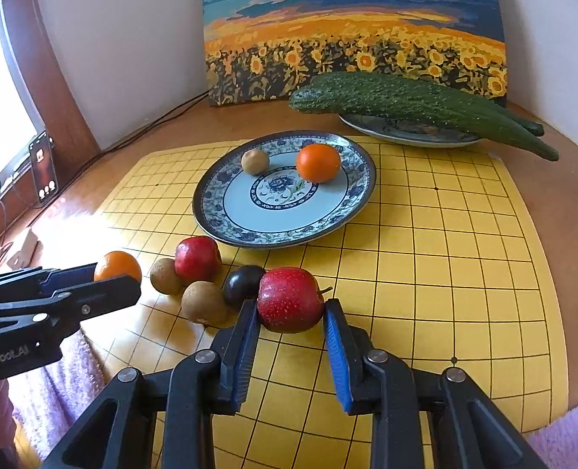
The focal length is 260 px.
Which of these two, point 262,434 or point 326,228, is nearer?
point 262,434

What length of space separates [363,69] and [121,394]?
0.415m

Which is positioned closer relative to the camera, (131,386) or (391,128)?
(131,386)

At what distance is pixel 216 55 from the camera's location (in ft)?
1.221

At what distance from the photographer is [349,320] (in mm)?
137

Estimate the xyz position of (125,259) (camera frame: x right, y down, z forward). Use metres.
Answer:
(-0.100, 0.015, 0.139)

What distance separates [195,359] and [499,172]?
0.277 m

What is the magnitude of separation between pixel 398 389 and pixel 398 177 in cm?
18.3

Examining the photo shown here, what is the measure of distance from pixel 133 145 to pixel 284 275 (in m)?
0.461

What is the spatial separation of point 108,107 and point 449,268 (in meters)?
0.638

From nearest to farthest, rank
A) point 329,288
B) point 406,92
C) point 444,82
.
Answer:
point 329,288, point 406,92, point 444,82

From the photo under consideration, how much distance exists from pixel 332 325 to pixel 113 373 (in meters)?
0.155

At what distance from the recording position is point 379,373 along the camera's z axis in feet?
0.231

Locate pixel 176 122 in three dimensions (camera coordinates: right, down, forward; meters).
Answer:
(-0.211, -0.211, 0.433)

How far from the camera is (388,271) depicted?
0.152 meters

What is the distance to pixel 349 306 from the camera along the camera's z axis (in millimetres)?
142

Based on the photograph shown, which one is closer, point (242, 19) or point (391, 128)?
point (391, 128)

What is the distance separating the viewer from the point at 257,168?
0.741 feet

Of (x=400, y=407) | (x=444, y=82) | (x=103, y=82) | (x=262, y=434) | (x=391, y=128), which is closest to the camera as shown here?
(x=400, y=407)

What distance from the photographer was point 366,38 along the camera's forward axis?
0.944 feet

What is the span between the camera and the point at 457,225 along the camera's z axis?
0.162m

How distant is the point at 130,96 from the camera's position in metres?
0.432

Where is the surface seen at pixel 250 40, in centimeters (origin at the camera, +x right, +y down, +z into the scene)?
(-6.5, -31.7, 34.2)
